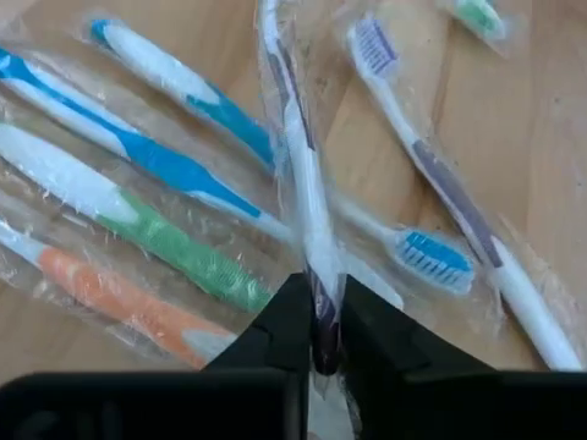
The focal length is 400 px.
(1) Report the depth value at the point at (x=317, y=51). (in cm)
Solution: 19.1 cm.
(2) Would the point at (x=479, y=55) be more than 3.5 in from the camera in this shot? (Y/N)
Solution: Y.
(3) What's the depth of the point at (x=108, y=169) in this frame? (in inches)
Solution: 5.2 in.
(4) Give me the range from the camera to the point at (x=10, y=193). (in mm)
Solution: 121 mm.
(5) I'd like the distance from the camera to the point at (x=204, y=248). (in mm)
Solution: 125 mm.
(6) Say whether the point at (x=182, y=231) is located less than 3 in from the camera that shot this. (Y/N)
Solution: N.
